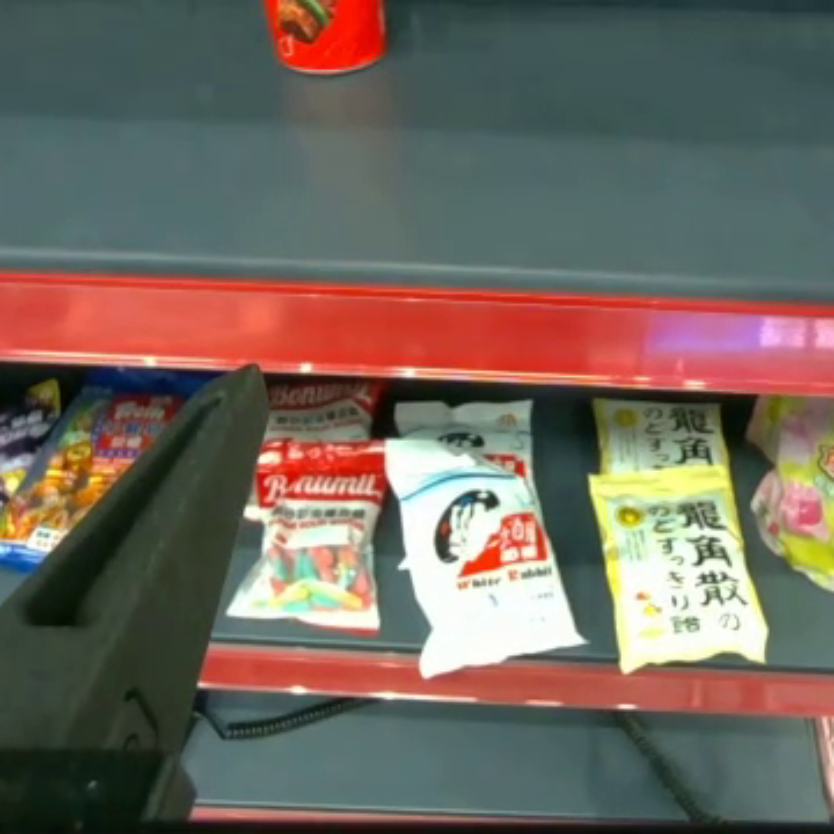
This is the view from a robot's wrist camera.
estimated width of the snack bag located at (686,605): 0.112 m
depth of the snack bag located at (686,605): 0.594 m
